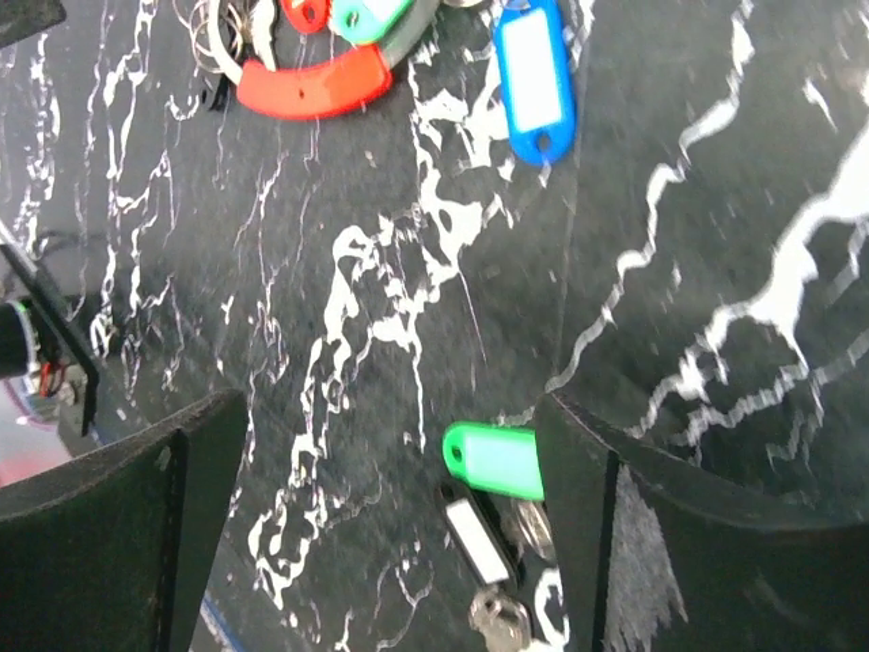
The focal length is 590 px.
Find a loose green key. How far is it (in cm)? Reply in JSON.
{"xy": [496, 459], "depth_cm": 20.1}
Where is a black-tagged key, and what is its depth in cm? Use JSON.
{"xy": [477, 538], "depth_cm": 21.4}
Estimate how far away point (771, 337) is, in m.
0.146
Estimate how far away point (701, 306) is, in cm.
15.5
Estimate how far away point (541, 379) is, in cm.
19.0
